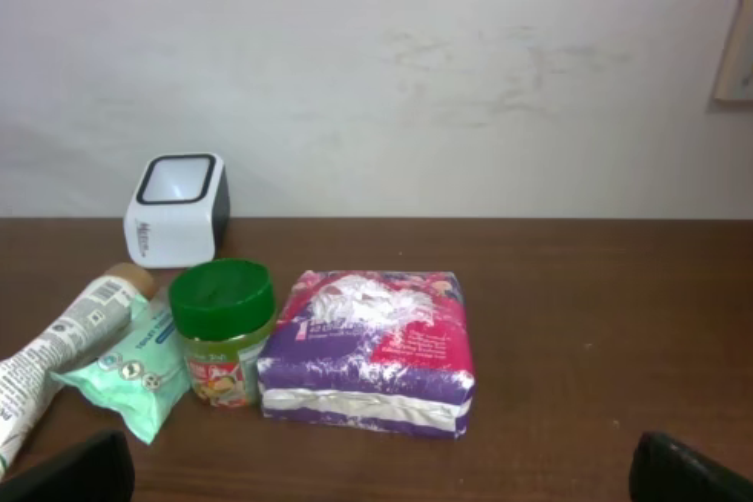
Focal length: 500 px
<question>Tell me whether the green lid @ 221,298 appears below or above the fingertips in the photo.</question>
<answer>Above.</answer>
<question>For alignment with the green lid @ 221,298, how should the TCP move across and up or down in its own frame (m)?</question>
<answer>Left by 0.097 meters, then down by 0.071 meters.</answer>
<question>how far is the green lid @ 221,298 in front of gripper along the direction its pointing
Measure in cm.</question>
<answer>20.2 centimeters.</answer>
